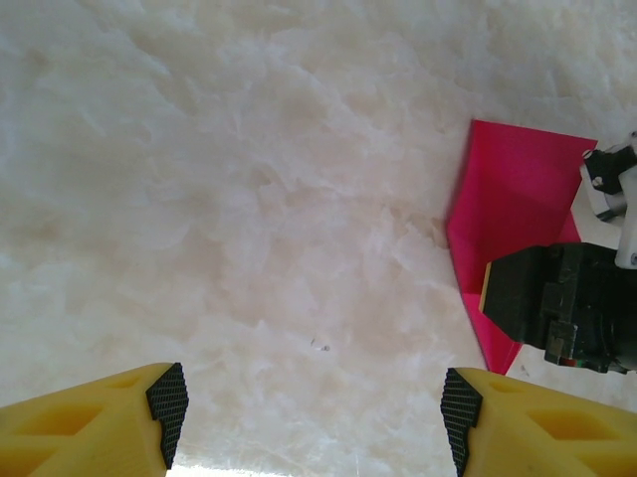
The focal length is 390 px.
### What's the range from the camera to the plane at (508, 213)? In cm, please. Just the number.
29.6

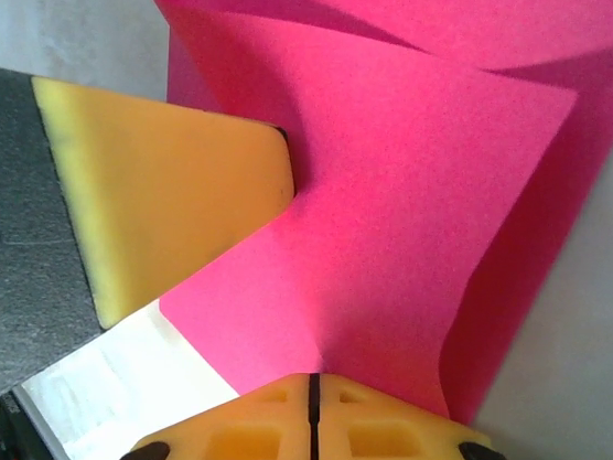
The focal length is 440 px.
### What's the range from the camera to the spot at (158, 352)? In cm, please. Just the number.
15.0

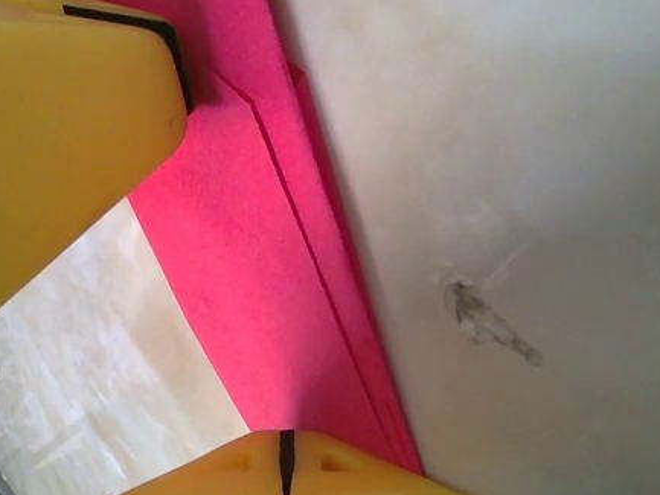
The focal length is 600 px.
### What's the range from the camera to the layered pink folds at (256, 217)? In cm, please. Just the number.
8.5

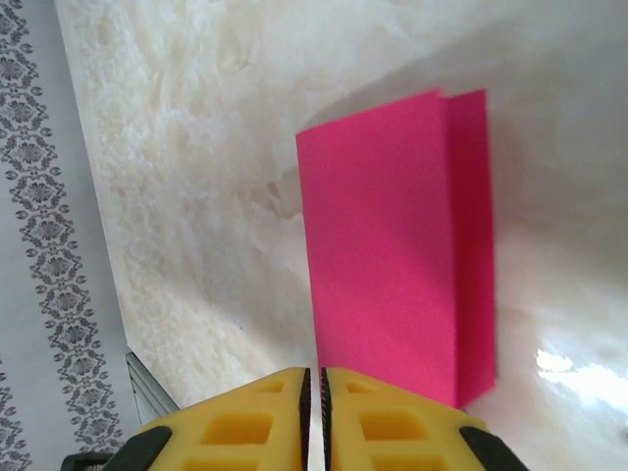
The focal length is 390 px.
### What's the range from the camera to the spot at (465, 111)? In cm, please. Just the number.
11.5

